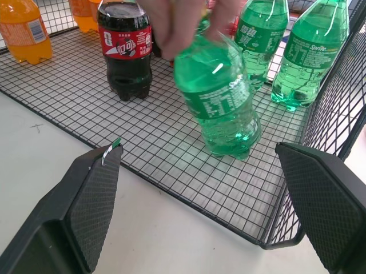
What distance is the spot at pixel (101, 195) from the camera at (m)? 0.076 m.
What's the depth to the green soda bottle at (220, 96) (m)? 0.183 m.
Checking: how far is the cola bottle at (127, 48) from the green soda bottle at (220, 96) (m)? 0.146 m.
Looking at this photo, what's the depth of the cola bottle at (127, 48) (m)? 0.266 m.
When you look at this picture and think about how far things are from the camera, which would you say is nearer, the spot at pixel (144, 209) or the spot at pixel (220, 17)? The spot at pixel (220, 17).
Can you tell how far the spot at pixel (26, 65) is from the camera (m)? 0.386 m.
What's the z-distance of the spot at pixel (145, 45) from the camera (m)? 0.278 m.
